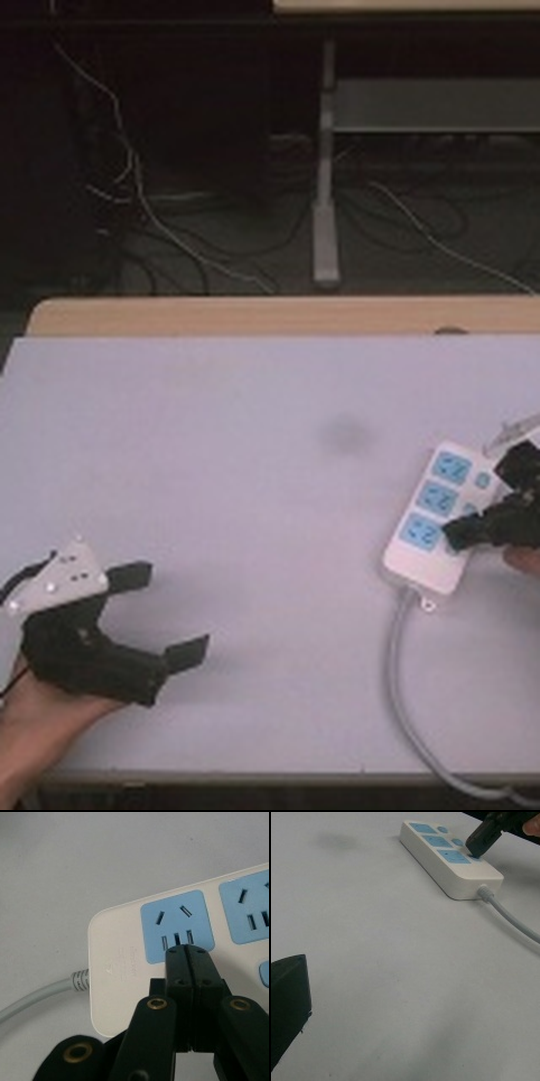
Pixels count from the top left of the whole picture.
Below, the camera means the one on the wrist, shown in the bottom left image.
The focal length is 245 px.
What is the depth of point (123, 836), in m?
0.194
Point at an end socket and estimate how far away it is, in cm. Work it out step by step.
Location: (177, 928)
Edges: (144, 934), (209, 918)
Size in pixels = √((209 − 144)² + (934 − 918)²) = 67 px
Real size ≈ 3.4 cm
Distance = focal length × real size ÷ size in pixels = 245 × 3.4 ÷ 67 = 12.4 cm
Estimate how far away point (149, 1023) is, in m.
0.061
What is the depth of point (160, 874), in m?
0.171
